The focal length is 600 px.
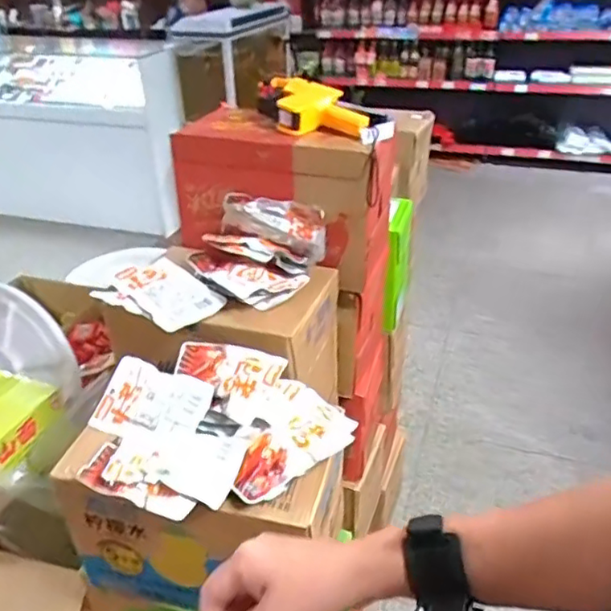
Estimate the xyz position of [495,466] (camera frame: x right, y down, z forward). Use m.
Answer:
(0.544, 0.461, 1.716)

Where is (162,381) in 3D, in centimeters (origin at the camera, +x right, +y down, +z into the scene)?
(-18.0, 9.6, 75.6)

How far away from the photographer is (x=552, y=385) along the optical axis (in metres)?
2.026

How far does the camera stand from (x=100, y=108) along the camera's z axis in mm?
2701

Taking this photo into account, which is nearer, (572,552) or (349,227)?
(572,552)

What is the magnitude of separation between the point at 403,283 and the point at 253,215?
425 millimetres

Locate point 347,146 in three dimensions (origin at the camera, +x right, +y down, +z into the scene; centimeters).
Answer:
(5.8, -21.8, 82.2)

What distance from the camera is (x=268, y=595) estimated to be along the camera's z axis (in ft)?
1.316

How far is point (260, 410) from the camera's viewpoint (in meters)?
0.710

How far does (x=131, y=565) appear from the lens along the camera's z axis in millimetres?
746

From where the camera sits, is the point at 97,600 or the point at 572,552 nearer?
the point at 572,552

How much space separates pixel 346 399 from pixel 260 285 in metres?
0.329

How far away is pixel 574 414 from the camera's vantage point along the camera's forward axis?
1.888 m

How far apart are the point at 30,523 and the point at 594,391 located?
5.714 feet

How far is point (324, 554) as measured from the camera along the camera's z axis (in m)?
0.413

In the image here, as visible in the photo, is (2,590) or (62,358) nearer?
(2,590)

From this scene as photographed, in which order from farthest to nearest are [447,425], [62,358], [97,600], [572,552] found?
[447,425] → [62,358] → [97,600] → [572,552]

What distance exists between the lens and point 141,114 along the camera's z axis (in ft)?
8.726

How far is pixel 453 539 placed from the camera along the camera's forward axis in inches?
15.27

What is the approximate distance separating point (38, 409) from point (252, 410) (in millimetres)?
492

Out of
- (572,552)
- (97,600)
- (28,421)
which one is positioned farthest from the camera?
(28,421)

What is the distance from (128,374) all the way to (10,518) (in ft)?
1.136

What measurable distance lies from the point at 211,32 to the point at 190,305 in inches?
82.73
